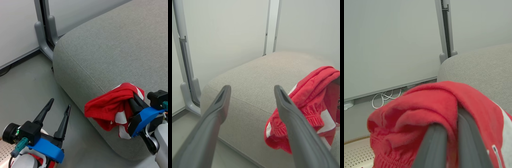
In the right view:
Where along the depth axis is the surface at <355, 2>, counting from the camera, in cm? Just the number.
60.9
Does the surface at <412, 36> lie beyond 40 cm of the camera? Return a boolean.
true
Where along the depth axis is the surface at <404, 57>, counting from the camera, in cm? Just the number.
78.2
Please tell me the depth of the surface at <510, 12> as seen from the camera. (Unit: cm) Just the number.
65.6
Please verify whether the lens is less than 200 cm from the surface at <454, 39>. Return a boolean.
true
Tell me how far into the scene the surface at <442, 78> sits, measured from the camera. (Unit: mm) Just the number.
427
